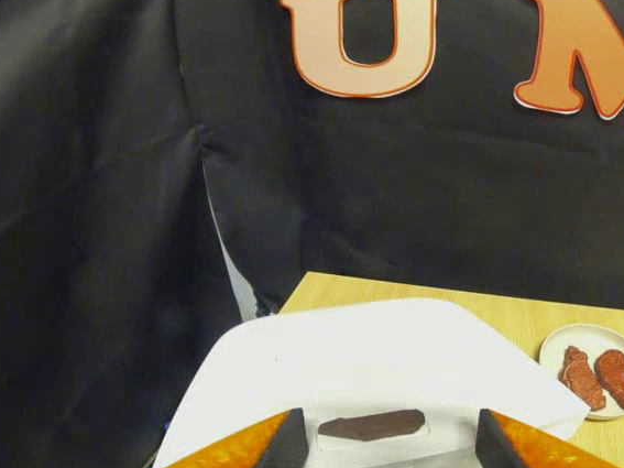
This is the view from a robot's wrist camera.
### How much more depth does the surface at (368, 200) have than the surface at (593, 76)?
About 35.7 cm further away.

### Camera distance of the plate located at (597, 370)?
Close to 36.5 cm.

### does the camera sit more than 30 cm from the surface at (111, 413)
Yes

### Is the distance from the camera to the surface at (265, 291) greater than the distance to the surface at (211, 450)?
Yes

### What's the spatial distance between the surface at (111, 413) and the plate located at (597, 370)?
I get 97.3 cm.

